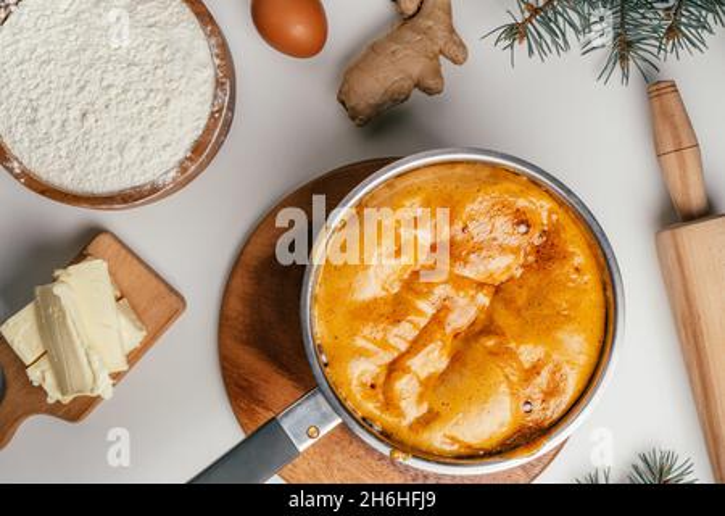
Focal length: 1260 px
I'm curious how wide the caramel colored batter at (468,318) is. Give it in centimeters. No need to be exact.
17cm.
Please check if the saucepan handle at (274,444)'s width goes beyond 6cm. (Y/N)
N.
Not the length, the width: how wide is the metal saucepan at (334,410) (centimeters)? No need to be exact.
17cm.
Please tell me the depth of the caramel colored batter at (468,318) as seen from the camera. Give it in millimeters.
750mm.
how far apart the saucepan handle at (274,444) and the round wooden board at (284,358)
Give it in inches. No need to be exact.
4in.
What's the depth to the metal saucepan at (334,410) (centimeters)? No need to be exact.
74cm.
